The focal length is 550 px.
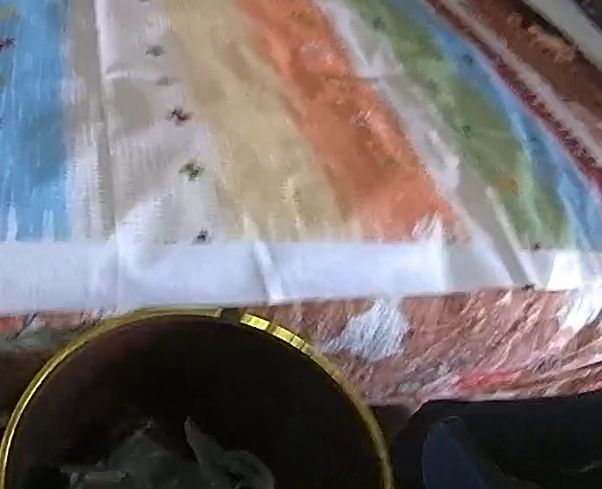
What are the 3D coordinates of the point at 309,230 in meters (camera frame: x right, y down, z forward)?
(0.006, -0.010, 0.385)

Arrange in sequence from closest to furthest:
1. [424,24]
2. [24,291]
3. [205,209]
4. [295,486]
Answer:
1. [24,291]
2. [205,209]
3. [295,486]
4. [424,24]

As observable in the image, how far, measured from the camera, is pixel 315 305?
0.386 metres

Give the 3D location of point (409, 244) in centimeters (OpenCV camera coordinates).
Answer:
(8.5, 0.0, 42.3)

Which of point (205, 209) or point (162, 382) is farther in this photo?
point (162, 382)

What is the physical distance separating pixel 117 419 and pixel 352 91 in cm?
39.3

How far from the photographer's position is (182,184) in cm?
36.2

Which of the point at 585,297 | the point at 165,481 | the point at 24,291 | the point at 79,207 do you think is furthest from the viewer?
the point at 585,297

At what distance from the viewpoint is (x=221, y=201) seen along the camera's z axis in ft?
1.205

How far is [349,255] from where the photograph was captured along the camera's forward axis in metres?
0.394

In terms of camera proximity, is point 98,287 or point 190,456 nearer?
point 98,287

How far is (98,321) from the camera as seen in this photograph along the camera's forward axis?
0.321m

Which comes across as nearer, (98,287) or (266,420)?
(98,287)

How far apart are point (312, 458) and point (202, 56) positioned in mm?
367

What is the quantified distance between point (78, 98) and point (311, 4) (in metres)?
0.394

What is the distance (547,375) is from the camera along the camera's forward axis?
617mm

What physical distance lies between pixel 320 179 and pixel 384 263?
0.081 m

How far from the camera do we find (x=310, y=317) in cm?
38.9

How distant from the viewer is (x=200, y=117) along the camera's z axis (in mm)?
414

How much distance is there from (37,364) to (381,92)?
436 mm

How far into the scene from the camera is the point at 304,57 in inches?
22.35

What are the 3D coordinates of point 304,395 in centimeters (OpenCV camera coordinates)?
(0.4, 10.8, 38.7)

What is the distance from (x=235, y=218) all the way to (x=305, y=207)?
57mm
